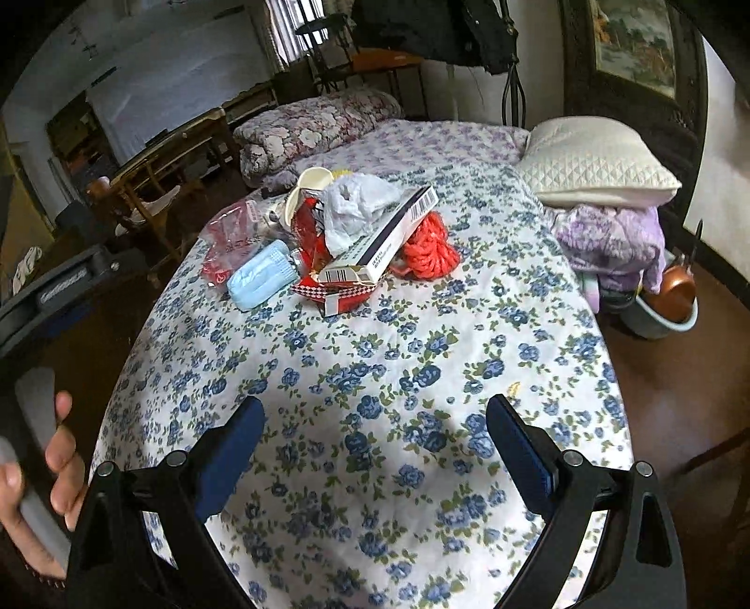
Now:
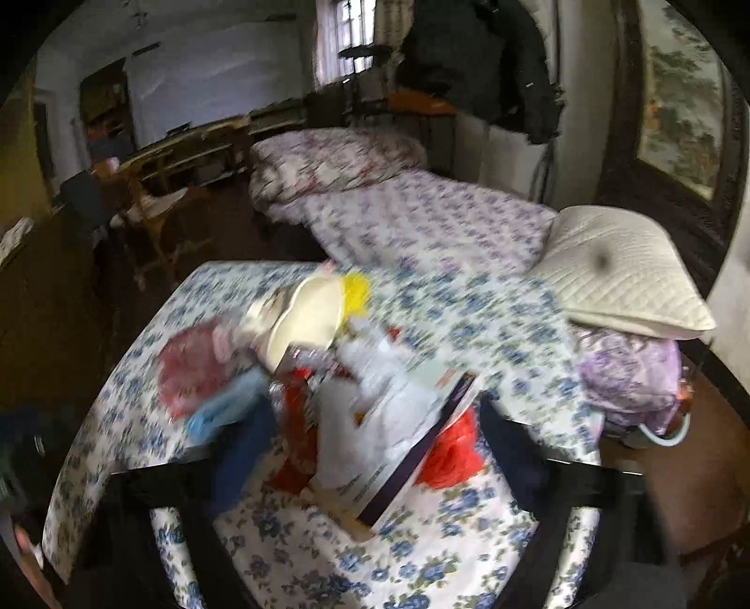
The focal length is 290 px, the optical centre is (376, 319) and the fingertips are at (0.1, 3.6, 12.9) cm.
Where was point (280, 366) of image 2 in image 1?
[294, 212]
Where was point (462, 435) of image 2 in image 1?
[433, 230]
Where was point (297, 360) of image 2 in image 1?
[306, 193]
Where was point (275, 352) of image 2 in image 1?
[291, 210]
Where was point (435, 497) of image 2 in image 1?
[427, 290]
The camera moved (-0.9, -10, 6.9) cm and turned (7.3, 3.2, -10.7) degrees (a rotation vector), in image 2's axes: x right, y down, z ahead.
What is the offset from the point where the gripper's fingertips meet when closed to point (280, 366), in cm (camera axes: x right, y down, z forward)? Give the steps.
In image 1: (294, 212)
Lens distortion: too large to triangulate
Depth ≈ 15.3 cm
Right of the camera ≈ -5.4 cm
Down from the camera ≈ 2.6 cm
From the fingertips = (right, down, depth) − fingertips = (-5.4, 2.6, 15.3) − (0.1, 3.6, 12.9) = (-5.5, -1.0, 2.4) cm
Between the fingers? no
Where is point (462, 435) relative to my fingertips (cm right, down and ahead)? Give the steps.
In image 1: (433, 230)
Lens distortion: too large to triangulate
Depth ≈ 15.3 cm
Right of the camera ≈ 5.0 cm
Down from the camera ≈ 6.8 cm
From the fingertips = (right, down, depth) − fingertips = (5.0, 6.8, 15.3) − (0.1, 3.6, 12.9) = (4.9, 3.2, 2.4) cm
Between the fingers? no
